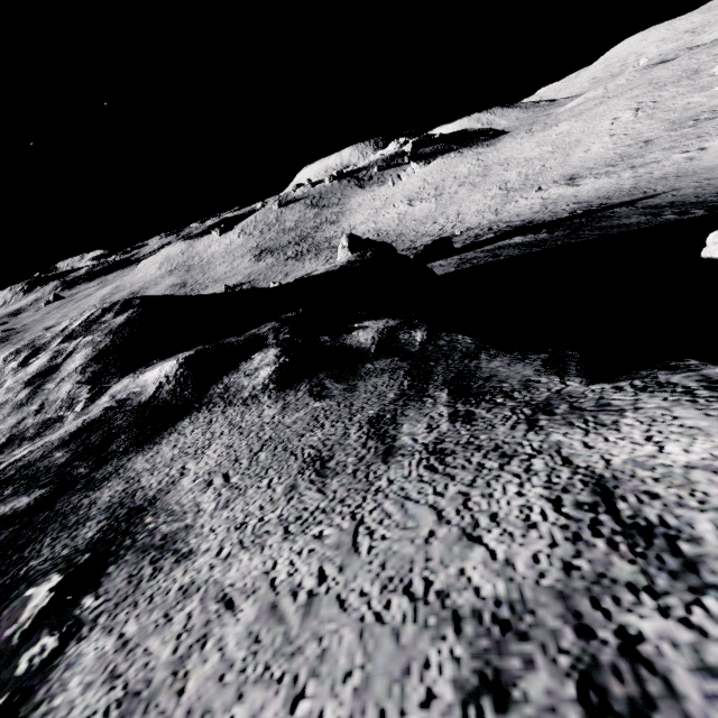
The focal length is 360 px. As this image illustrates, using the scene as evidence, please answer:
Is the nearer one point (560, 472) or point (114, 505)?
point (560, 472)

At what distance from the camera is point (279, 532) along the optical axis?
151cm

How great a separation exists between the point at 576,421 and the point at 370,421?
3.53ft

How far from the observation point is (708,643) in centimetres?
76

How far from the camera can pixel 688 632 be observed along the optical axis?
79 centimetres

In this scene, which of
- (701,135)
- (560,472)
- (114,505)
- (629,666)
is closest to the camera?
(629,666)

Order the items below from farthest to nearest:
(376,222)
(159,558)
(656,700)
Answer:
(376,222) → (159,558) → (656,700)

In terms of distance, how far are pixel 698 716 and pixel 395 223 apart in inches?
2356

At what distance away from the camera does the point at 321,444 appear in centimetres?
208

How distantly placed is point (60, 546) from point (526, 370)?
2.86 metres

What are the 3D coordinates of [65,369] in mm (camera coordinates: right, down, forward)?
(-4064, 148, 4973)

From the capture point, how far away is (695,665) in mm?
737

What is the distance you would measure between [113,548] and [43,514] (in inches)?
36.4

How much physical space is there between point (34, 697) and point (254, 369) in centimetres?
253

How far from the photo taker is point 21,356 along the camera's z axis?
19.9 feet

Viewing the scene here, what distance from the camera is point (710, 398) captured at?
1.44m

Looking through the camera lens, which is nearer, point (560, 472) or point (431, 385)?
point (560, 472)

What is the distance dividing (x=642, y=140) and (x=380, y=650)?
48597mm

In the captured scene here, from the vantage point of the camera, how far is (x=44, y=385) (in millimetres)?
4820

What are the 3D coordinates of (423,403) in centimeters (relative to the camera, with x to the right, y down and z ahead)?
(40, 27, 221)

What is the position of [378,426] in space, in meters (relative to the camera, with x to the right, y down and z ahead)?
(0.11, 0.40, 2.10)

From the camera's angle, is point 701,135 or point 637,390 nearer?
point 637,390

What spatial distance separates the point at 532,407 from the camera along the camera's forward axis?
5.98 feet
